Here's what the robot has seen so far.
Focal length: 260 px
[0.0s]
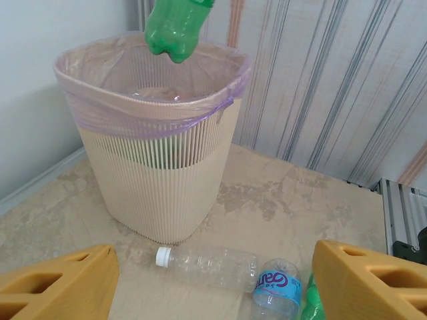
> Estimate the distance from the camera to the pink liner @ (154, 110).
Around 11.1 inches.
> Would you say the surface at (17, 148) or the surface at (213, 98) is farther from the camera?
The surface at (17, 148).
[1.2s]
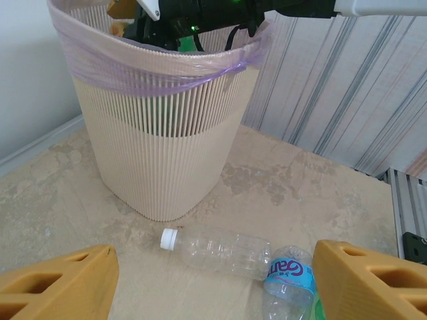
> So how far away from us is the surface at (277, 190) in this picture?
Around 21.6 inches.
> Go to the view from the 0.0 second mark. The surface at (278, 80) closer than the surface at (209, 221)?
No.
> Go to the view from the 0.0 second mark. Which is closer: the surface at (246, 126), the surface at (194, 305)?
The surface at (194, 305).
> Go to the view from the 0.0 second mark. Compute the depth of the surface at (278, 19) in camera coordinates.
Around 23.6 inches.
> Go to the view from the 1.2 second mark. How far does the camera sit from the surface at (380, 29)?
Around 20.7 inches.
